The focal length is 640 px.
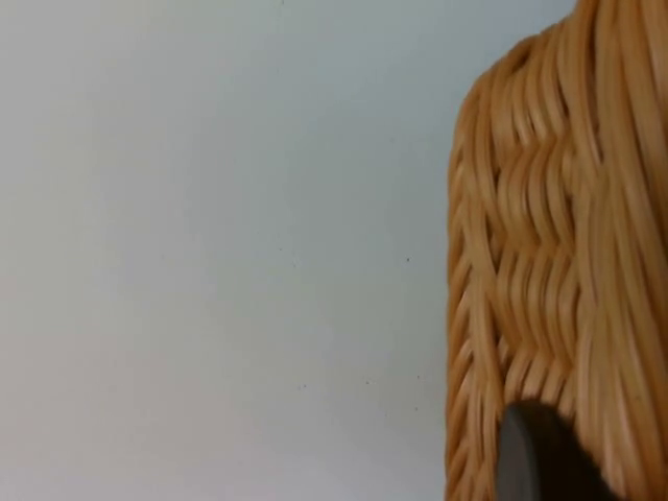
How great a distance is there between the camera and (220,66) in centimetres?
29.4

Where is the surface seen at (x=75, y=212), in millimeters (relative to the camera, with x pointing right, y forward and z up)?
(-104, 255, 20)

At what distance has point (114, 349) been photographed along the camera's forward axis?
25.4 centimetres

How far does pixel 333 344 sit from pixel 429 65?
165mm

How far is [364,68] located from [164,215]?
0.437ft

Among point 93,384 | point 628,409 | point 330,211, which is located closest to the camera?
point 628,409

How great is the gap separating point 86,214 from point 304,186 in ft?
0.321

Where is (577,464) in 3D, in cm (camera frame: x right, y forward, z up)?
(3.4, 9.2, -2.9)

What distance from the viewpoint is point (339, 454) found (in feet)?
0.954

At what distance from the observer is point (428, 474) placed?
310 mm

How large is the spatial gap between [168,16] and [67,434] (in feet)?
0.596

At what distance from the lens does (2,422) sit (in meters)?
0.232

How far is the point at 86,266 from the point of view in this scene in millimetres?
254

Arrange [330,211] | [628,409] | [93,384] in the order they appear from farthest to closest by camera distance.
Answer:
[330,211] → [93,384] → [628,409]

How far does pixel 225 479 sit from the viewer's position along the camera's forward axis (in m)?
0.266

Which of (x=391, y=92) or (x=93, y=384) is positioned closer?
(x=93, y=384)

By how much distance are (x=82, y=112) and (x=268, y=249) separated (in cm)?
9.5

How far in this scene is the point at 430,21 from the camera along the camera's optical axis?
1.176 feet

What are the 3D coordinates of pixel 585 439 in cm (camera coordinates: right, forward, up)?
(3.6, 9.3, -2.6)

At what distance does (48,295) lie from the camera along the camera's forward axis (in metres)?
0.246

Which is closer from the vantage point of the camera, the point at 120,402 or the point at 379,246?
the point at 120,402

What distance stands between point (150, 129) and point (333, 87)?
0.095 meters

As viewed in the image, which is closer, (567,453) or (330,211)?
(567,453)
